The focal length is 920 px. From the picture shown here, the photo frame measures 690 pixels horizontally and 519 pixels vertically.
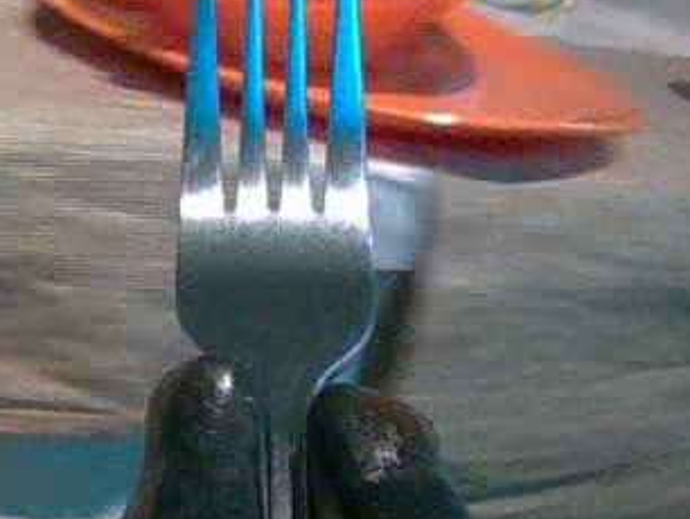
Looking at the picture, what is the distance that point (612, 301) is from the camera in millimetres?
365

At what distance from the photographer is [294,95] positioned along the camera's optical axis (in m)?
0.131

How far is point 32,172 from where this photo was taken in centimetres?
24.8

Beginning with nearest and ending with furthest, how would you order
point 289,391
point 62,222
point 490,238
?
point 289,391 < point 62,222 < point 490,238

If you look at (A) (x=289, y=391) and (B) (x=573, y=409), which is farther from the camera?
(B) (x=573, y=409)

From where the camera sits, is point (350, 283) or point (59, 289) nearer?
point (350, 283)

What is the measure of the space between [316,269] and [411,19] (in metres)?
0.263

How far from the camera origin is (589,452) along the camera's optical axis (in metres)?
0.409

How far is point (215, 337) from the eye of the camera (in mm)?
111

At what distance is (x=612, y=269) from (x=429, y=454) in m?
0.288

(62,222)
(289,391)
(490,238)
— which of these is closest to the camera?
(289,391)

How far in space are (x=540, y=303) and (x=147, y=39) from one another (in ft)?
0.559

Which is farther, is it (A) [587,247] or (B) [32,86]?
(A) [587,247]

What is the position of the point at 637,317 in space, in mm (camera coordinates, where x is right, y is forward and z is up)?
(113, 375, -24)

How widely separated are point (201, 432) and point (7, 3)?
1.088ft

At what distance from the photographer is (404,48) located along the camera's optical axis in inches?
15.14

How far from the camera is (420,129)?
0.311 m

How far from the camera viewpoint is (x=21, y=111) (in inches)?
10.05

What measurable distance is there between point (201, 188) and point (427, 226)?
0.634ft

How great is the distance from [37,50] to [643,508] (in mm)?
347

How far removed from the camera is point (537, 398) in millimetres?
373

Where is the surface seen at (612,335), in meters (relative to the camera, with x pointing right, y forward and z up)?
(0.104, 0.374, -0.031)

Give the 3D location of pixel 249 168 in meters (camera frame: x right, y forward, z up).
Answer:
(-0.013, 0.125, 0.012)
